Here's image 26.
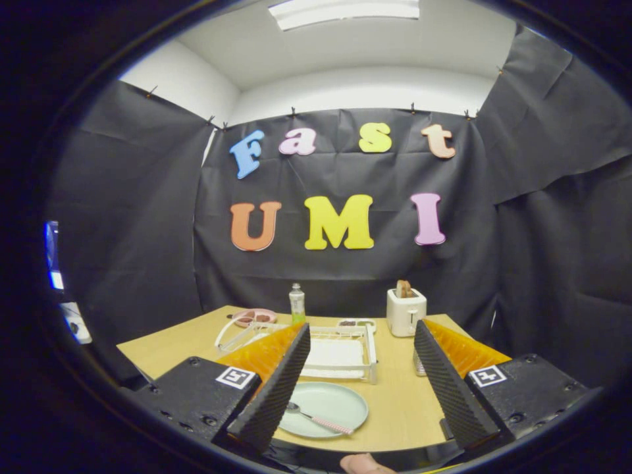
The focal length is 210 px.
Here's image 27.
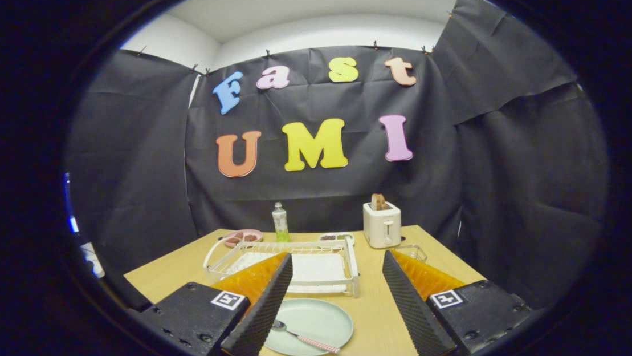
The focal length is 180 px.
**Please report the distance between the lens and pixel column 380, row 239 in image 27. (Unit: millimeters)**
612 mm or so.

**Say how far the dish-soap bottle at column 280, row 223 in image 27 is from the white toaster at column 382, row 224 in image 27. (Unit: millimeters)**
I get 411 mm.

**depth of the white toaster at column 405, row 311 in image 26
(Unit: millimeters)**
That's 624 mm.

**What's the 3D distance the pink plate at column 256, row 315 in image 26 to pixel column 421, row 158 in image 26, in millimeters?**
They're about 1229 mm apart.

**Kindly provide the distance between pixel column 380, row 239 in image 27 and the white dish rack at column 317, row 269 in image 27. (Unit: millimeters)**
~267 mm

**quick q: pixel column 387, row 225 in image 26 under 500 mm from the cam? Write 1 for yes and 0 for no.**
0

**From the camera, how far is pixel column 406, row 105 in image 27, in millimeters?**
I'd say 917 mm.

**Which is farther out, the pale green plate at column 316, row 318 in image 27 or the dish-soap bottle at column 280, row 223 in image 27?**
The dish-soap bottle is the more distant one.

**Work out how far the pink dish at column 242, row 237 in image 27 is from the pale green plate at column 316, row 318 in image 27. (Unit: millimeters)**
approx 627 mm

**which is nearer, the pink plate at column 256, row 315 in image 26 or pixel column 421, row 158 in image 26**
I'd say the pink plate at column 256, row 315 in image 26.

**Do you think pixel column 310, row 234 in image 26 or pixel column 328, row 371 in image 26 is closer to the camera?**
It looks like pixel column 328, row 371 in image 26 is nearer.

